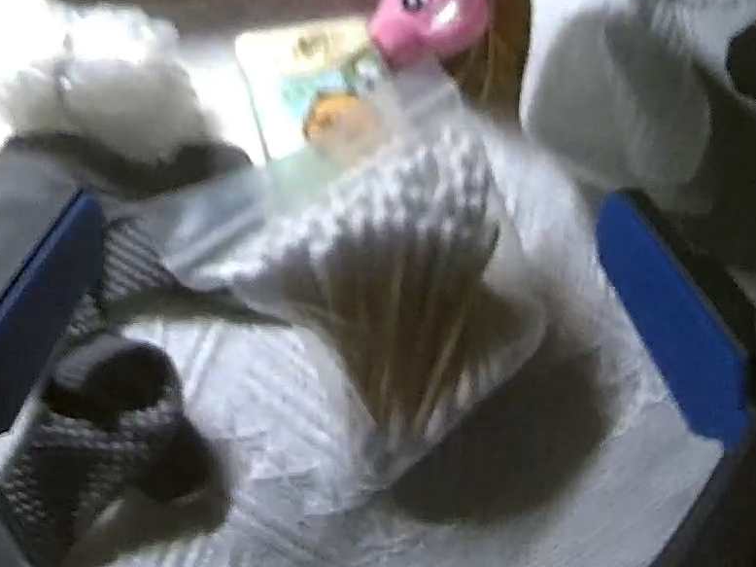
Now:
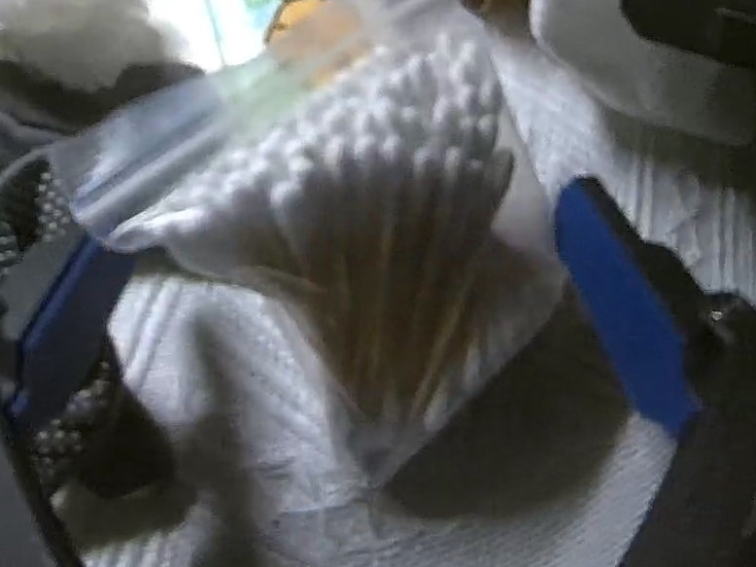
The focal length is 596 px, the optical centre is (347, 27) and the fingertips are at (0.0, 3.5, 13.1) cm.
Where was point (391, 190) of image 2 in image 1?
[400, 250]
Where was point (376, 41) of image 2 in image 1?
[393, 134]
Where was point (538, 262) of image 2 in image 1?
[522, 308]
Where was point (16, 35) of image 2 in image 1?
[88, 116]
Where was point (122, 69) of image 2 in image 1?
[179, 148]
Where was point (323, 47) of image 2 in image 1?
[350, 138]
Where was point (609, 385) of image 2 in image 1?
[582, 415]
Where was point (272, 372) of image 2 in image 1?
[300, 398]
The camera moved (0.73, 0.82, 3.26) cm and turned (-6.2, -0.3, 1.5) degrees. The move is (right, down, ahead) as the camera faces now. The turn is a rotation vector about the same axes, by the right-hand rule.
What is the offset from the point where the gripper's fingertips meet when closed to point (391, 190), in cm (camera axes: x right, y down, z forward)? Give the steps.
In image 1: (400, 250)
Lens distortion: too large to triangulate
Estimated depth ≈ 9.5 cm
Right of the camera = (x − centre x) × depth / focal length = (391 − 347) × 9.5 / 596 = 0.7 cm
Down from the camera = (y − centre y) × depth / focal length = (190 − 27) × 9.5 / 596 = 2.6 cm
Offset = (right, down, depth) − fingertips = (0.7, 2.6, 9.5) − (0.0, 3.5, 13.1) = (0.7, -0.9, -3.6) cm
Would the fingertips close on that exact spot? maybe
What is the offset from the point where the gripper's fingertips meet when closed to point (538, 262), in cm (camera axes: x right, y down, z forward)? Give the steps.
In image 1: (522, 308)
Lens distortion: too large to triangulate
Estimated depth ≈ 11.2 cm
Right of the camera ≈ 4.0 cm
Down from the camera ≈ 4.9 cm
Offset = (right, down, depth) − fingertips = (4.0, 4.9, 11.2) − (0.0, 3.5, 13.1) = (4.0, 1.4, -1.9) cm
Would the fingertips close on that exact spot? maybe
